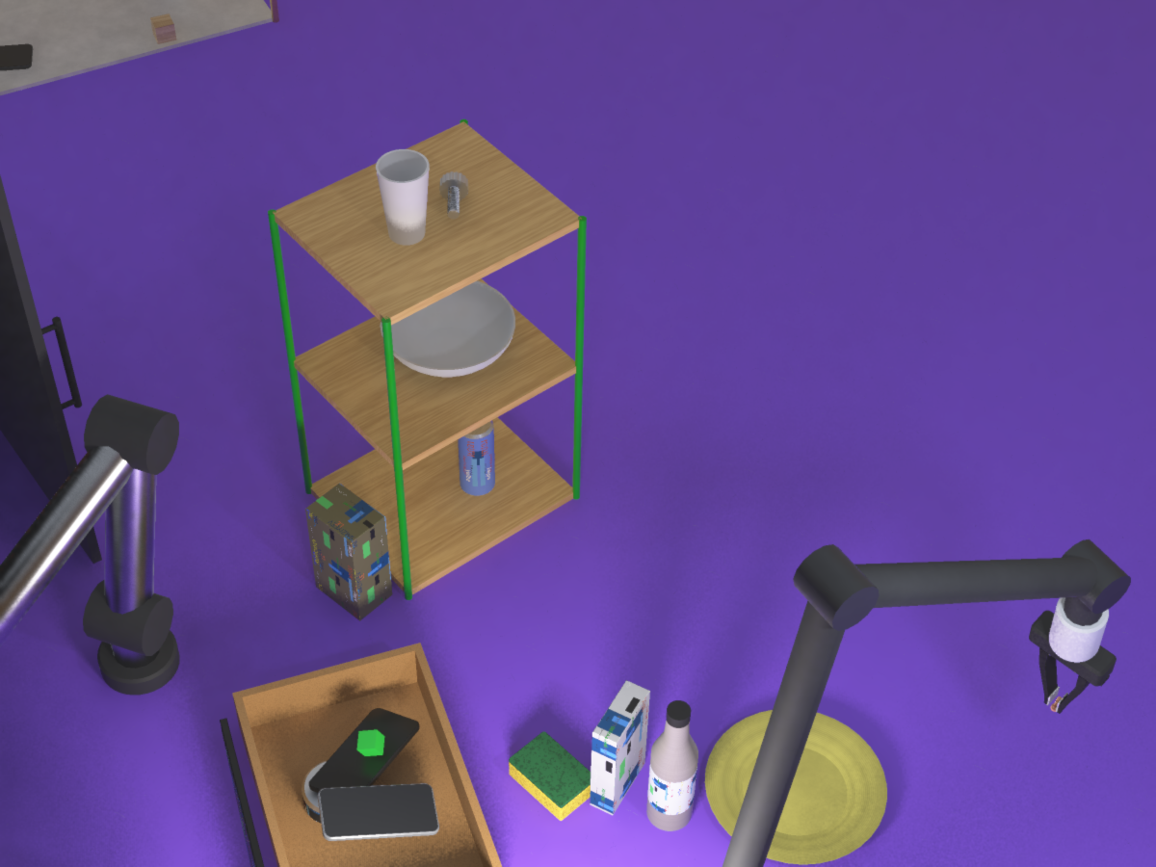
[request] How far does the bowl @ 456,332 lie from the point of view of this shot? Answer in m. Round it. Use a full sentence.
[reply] The bowl @ 456,332 is at a depth of 2.7 m.
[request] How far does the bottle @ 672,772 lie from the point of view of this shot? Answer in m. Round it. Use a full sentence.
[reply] The bottle @ 672,772 is at a depth of 2.4 m.
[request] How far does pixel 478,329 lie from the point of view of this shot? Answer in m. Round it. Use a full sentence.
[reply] Pixel 478,329 is at a depth of 2.7 m.
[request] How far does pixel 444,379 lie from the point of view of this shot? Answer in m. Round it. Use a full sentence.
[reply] Pixel 444,379 is at a depth of 2.6 m.
